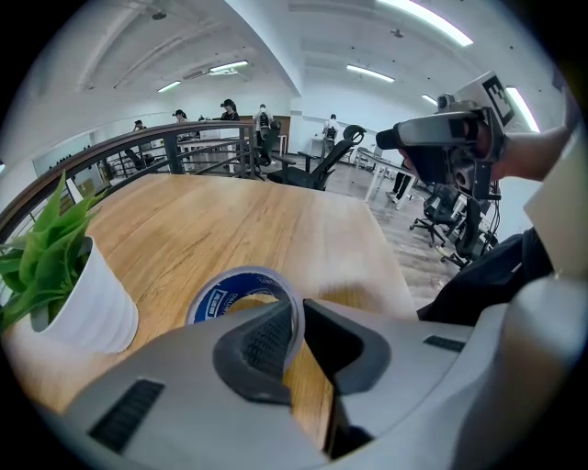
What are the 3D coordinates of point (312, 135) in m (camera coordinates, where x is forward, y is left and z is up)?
(4.205, -0.620, 3.438)

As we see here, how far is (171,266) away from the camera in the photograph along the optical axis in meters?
0.160

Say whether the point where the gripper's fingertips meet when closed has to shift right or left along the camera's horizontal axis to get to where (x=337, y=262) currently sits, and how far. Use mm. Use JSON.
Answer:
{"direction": "right", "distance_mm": 59}

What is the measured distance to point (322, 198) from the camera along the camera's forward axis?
15.28 inches

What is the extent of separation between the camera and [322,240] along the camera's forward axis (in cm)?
24.8

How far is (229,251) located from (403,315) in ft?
0.891

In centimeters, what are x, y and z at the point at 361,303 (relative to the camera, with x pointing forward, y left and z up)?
(15.9, -8.7, -9.1)

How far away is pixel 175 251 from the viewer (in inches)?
7.07

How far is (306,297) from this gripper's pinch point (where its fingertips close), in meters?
0.056

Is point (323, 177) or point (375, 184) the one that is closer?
point (323, 177)

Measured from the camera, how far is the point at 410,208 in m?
2.518

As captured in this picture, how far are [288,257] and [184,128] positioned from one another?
3.754ft

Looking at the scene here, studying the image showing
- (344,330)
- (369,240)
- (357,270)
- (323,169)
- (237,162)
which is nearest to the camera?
(344,330)

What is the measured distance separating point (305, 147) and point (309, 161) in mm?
3637

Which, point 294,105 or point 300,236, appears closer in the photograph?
point 300,236

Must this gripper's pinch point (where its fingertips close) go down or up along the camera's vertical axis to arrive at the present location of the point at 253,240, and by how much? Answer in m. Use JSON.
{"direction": "up", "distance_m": 0.041}

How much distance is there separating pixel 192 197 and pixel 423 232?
2.921m

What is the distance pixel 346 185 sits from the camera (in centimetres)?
291.3

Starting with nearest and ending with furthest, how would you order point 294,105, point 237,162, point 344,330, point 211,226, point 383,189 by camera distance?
point 344,330, point 211,226, point 237,162, point 383,189, point 294,105

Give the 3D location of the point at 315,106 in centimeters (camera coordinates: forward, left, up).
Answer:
(352.8, -66.9, 417.5)

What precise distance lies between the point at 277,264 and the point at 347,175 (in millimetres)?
4120

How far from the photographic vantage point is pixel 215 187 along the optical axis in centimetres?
36.9

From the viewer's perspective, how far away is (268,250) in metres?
0.213

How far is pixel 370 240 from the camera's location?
264mm

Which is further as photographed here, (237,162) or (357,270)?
(237,162)

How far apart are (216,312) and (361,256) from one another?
0.747 ft

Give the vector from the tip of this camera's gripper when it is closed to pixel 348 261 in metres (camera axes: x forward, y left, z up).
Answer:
(0.105, -0.079, 0.009)
